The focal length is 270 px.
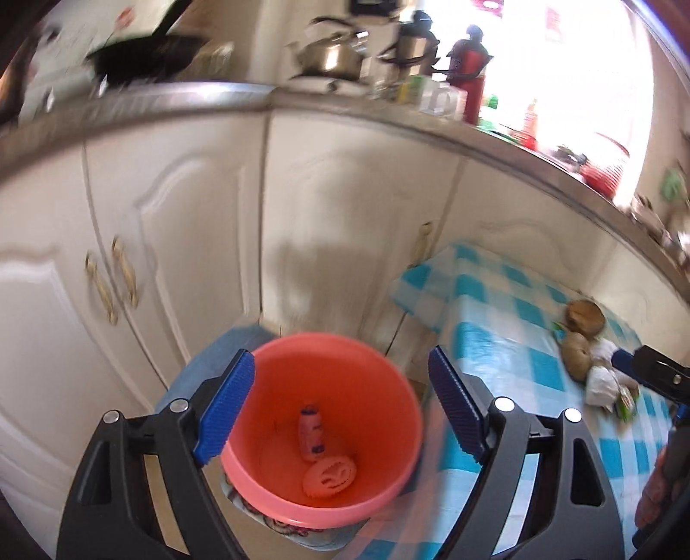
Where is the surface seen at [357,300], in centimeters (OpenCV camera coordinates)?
(4.2, 4.7, 67.0)

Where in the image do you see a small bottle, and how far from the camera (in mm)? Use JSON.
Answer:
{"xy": [312, 435], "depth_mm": 344}

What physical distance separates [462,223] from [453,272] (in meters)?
0.14

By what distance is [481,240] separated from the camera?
1.557 ft

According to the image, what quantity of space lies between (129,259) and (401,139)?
1.697 ft

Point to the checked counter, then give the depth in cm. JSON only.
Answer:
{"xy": [509, 319], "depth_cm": 29.2}

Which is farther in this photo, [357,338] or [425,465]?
[357,338]

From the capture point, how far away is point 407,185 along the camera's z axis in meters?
0.48

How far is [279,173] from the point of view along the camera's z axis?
56.5 cm

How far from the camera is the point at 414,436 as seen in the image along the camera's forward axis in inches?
8.99

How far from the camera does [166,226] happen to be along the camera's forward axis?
1.241 feet

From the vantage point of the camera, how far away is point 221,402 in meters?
0.08

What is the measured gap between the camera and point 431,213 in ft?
1.60

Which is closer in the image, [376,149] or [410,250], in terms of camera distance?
[376,149]

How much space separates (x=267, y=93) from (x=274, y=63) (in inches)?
19.56

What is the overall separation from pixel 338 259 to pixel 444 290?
256 millimetres

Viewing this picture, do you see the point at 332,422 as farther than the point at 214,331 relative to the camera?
No

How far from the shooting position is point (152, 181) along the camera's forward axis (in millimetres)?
312

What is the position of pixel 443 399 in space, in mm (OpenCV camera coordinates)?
(41, 47, 93)
